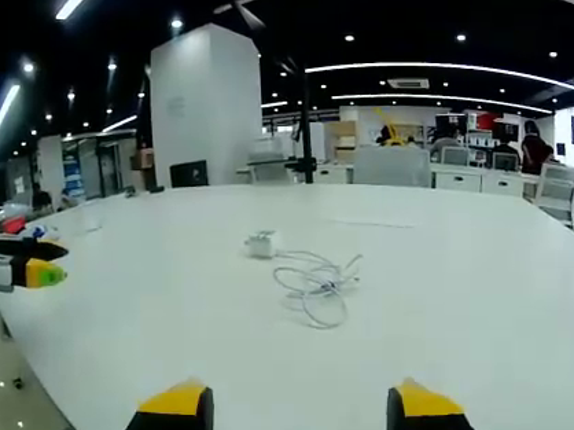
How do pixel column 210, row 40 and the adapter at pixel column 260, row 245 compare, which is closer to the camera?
the adapter at pixel column 260, row 245
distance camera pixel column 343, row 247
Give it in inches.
~18.5in
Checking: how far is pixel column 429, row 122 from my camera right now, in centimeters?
~527.2cm
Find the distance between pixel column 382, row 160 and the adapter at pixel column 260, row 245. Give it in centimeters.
~132.9cm
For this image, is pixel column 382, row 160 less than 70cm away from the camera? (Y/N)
N
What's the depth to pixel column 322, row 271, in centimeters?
~38.6cm
